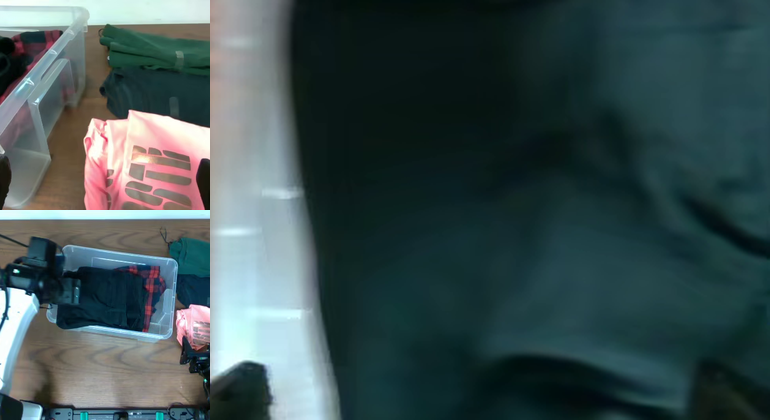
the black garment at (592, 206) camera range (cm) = 26.8
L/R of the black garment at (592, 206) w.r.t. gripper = right
